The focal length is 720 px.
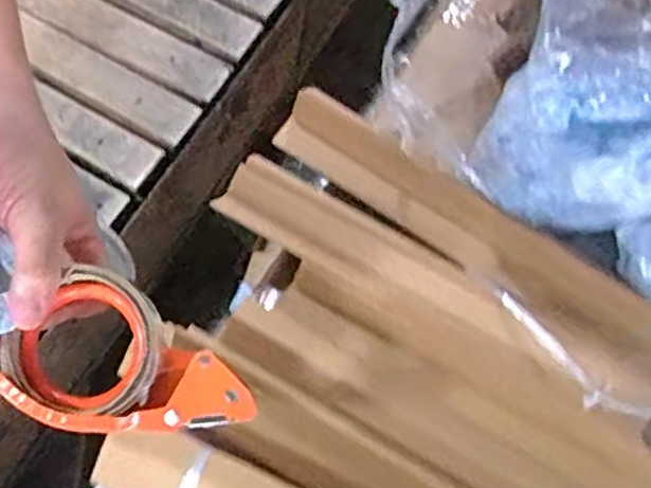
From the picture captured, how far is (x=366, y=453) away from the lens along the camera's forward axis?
709mm

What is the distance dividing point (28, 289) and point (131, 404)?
8.1 cm

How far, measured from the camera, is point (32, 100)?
1.260 ft

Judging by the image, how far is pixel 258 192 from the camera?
85.5 cm

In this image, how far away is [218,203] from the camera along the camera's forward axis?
2.761ft

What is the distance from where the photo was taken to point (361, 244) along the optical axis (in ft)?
2.810

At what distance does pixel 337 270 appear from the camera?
0.836m

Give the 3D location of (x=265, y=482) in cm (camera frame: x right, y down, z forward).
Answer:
(-5.4, 20.3, 60.9)

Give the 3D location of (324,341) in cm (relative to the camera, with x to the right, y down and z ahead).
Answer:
(-0.6, 10.8, 80.6)

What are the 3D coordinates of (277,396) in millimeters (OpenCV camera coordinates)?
(-50, 151, 713)

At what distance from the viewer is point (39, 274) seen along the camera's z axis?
0.356 m

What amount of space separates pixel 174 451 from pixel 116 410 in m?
0.241

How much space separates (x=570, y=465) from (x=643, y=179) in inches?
12.31

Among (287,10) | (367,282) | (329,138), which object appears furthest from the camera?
(287,10)

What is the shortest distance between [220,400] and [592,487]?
587 mm

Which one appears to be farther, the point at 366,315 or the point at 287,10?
the point at 287,10

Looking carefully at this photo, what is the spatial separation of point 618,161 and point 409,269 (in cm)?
23.6

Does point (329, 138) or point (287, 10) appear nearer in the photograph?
point (329, 138)

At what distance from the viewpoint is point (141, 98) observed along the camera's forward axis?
3.870 feet

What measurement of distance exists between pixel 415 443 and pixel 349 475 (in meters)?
0.079

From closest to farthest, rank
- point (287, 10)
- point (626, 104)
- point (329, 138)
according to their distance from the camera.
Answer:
point (626, 104) < point (329, 138) < point (287, 10)

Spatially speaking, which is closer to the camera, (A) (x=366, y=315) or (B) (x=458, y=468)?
(B) (x=458, y=468)

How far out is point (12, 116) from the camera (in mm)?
373
